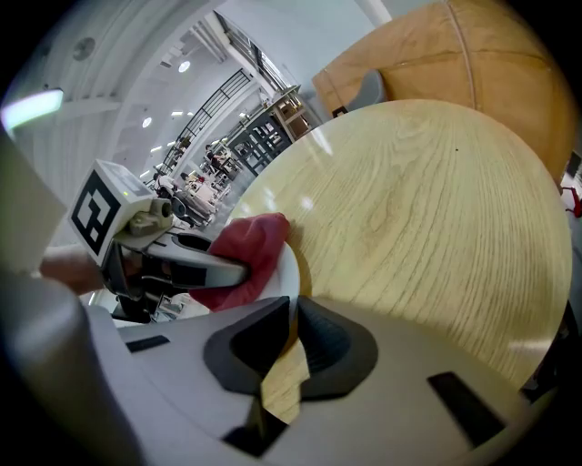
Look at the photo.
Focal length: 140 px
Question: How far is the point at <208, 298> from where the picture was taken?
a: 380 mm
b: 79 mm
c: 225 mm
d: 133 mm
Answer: d

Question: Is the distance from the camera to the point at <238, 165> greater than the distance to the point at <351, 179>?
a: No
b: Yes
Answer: b

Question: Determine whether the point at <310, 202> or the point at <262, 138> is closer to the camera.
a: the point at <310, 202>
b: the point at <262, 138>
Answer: a

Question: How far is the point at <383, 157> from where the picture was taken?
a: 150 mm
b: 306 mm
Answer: a

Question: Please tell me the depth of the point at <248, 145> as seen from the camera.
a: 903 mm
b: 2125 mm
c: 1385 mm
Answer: b

